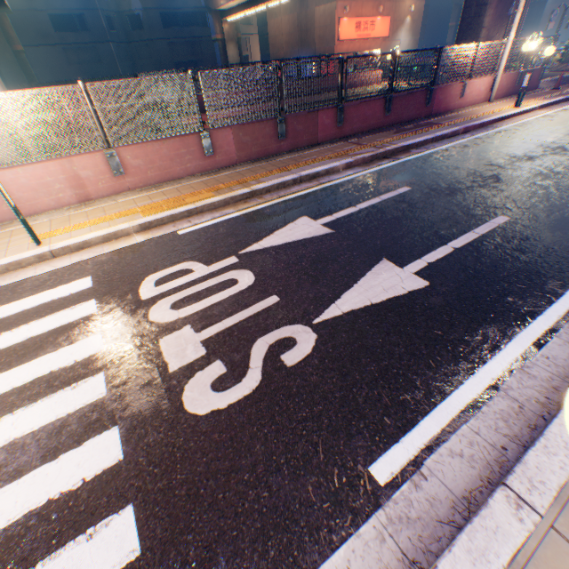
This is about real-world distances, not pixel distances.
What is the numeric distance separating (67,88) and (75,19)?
147 ft

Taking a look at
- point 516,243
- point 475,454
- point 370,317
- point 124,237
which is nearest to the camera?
point 475,454

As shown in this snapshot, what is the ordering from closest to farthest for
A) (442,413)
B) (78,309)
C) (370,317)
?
(442,413)
(370,317)
(78,309)

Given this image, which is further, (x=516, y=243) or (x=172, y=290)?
(x=516, y=243)

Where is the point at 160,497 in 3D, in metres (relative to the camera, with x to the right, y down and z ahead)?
(-0.95, 1.64, 2.19)

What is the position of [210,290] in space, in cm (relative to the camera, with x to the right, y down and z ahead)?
(-109, 8, 417)

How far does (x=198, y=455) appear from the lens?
2400mm

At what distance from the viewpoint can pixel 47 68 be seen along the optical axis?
34.2 meters

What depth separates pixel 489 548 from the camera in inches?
66.1

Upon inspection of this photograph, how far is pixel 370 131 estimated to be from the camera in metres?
10.5

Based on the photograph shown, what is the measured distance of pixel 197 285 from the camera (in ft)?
14.0

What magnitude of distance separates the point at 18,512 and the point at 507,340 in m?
4.68

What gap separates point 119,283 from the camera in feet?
14.7

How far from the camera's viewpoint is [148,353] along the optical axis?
332 centimetres

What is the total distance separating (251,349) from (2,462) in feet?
7.73

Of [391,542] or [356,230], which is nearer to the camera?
[391,542]

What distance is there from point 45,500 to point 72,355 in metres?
1.58

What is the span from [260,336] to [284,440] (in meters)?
1.22

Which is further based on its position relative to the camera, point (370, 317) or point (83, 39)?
point (83, 39)

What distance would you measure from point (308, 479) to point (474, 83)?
650 inches

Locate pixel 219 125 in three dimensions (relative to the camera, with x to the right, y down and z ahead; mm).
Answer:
(-1703, -4136, 7414)

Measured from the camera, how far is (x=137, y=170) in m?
7.05

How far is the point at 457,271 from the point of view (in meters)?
4.07
